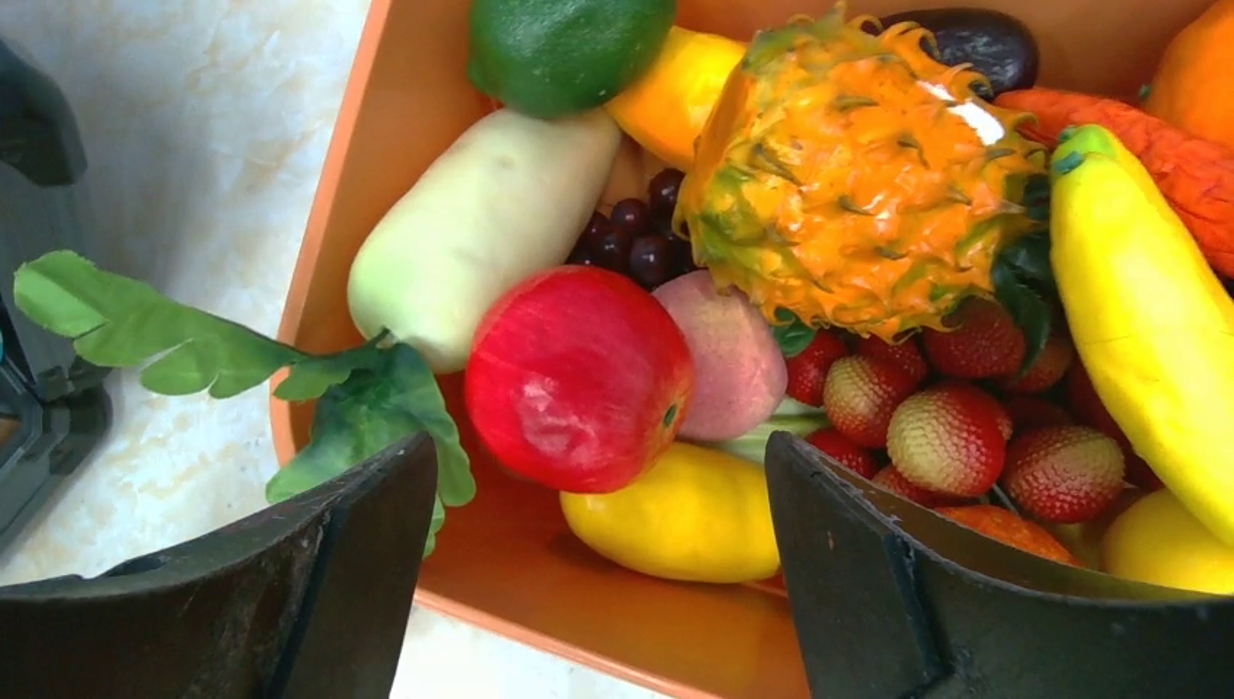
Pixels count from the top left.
To move the view from the red apple over to the round yellow toy fruit seen at [1159, 546], should the camera pan right or left?
A. left B. right
Answer: B
In top-left-origin pixel coordinates, is the y of the round yellow toy fruit seen at [1159, 546] minus the y of the red apple negative or positive?
A. positive B. negative
Answer: A
Putting the red apple and the round yellow toy fruit seen at [1159, 546] in a lunchbox without changing their sideways order in the image, on which side does the round yellow toy fruit seen at [1159, 546] end up: left or right?
A. left B. right
Answer: B
